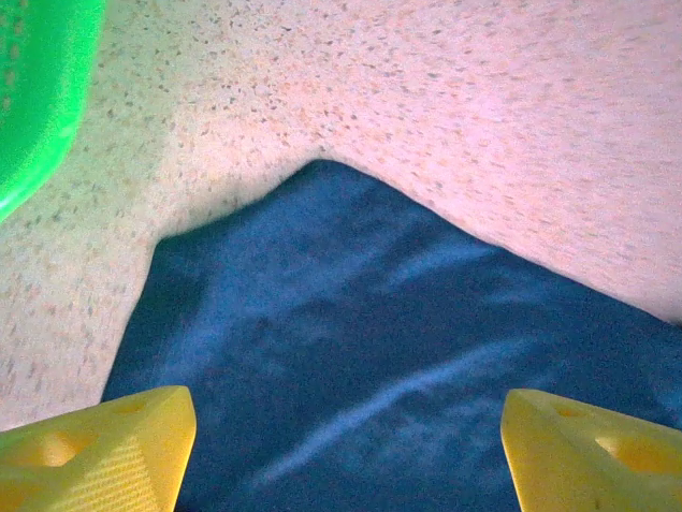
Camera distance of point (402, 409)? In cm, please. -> The depth is 27.2 centimetres.
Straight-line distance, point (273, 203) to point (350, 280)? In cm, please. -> Around 6.5 centimetres.
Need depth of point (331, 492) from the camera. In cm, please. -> The camera is 26.1 centimetres from point (331, 492).
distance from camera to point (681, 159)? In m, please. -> 0.318 metres from the camera.
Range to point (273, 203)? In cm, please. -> Estimated at 23.4 centimetres.
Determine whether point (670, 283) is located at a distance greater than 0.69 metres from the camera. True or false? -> false
